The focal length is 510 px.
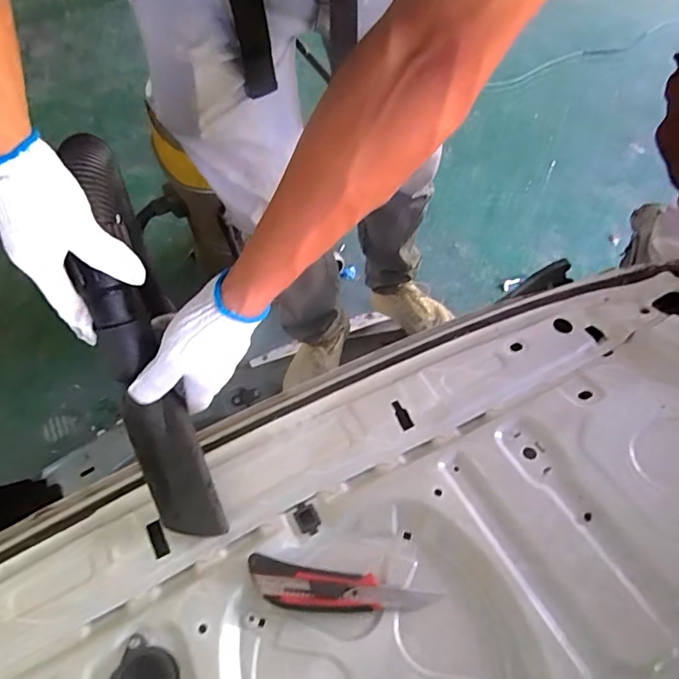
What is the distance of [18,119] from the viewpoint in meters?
0.383

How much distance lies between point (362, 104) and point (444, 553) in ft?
1.377

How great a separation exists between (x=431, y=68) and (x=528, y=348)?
41.6 cm

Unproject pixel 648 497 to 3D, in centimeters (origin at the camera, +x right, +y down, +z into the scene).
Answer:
(30.2, 15.4, 49.9)

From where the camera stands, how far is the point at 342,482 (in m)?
0.569

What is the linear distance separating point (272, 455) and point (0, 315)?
2455 millimetres

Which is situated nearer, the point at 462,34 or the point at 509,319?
the point at 462,34

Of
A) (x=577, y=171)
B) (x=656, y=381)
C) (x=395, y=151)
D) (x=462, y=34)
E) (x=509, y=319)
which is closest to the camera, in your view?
(x=462, y=34)

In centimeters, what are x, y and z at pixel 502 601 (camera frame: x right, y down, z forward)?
(15.3, 24.5, 47.7)

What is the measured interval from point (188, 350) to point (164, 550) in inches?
9.71

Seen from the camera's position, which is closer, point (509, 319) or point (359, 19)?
point (359, 19)

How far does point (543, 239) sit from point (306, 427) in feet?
6.733

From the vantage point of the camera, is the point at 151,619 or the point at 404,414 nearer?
the point at 151,619

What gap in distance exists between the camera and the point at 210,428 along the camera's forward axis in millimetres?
593

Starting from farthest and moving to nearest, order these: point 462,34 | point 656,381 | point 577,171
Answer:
point 577,171
point 656,381
point 462,34

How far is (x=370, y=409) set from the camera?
0.609 metres

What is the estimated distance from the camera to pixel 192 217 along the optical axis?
183.0cm

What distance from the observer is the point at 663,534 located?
1.571ft

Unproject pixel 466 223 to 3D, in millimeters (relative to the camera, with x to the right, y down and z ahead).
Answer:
(589, -538, 2376)

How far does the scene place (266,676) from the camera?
1.538 feet

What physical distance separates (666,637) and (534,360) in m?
0.303

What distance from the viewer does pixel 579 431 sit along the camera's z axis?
1.822 feet

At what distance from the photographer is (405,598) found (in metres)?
0.497
